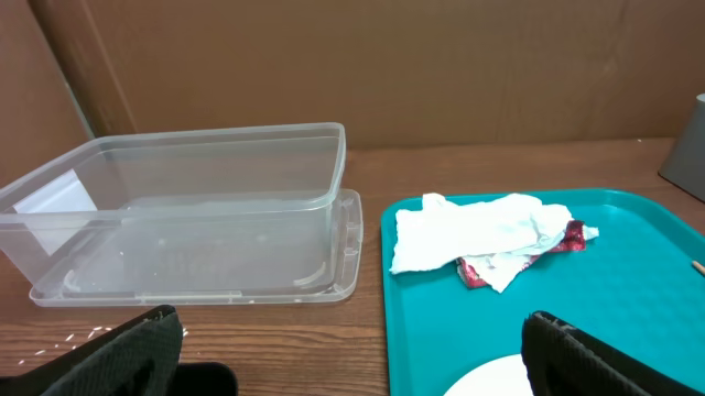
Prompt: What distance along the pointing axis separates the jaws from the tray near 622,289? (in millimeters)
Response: 168

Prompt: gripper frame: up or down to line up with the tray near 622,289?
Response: down

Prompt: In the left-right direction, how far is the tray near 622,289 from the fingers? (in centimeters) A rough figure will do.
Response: right 23

